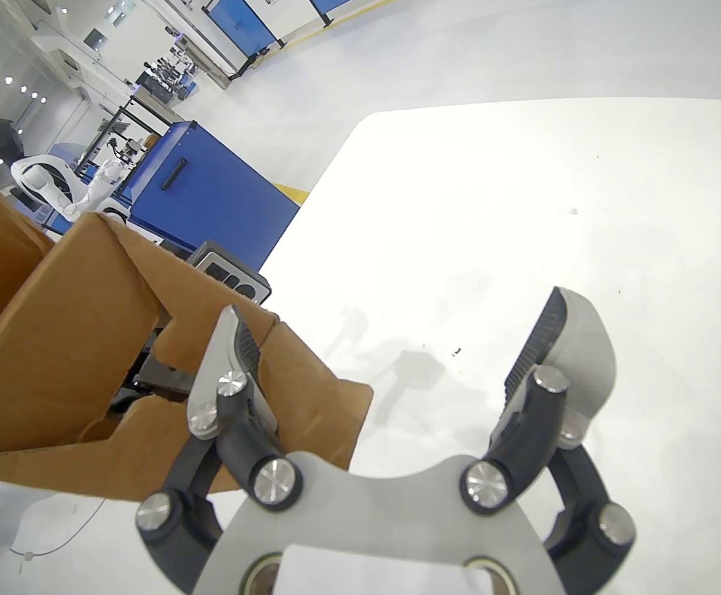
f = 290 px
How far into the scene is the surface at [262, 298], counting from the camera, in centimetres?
26.6 cm
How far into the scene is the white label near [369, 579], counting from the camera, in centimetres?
4.4 cm
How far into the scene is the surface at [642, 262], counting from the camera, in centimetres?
25.1 cm
